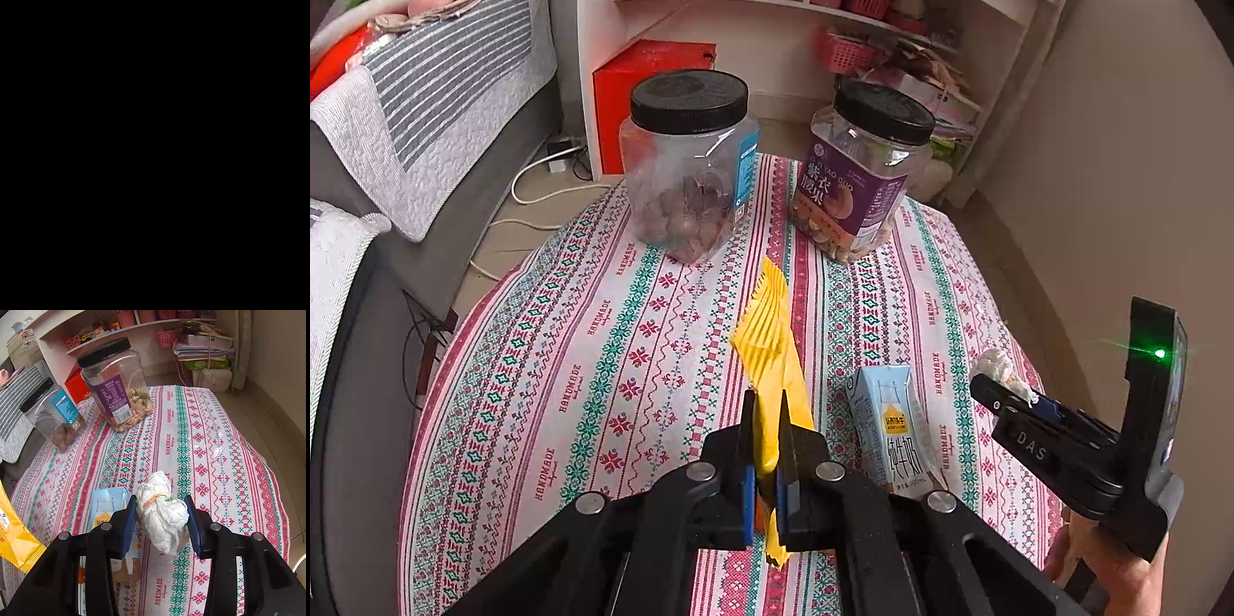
Which one is less deep in the scene, the blue milk carton at x=108, y=505 or the crumpled white tissue wad at x=161, y=512?
The crumpled white tissue wad is closest.
Which one is more distant from the lens: the spot at pixel x=240, y=542 or the spot at pixel x=76, y=384?
It's the spot at pixel x=76, y=384.
From the camera, how far is the spot at pixel x=95, y=491?
Approximately 17.5 centimetres.
